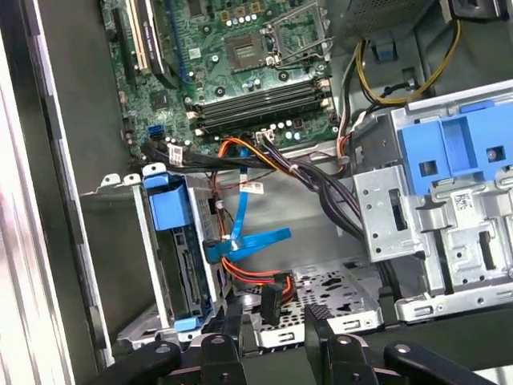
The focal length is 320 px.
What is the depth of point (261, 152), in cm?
31.4
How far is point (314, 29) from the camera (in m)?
0.359
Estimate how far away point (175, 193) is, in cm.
23.0
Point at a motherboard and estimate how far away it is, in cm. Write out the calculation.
Location: (209, 71)
Edge pixels: (115, 78), (329, 69)
Size in pixels = sqrt((329 - 115)**2 + (78 - 69)**2) = 214 px
Actual size ~ 25.3 cm
Distance from the camera = focal length * actual size / size in pixels = 320 * 25.3 / 214 = 37.8 cm
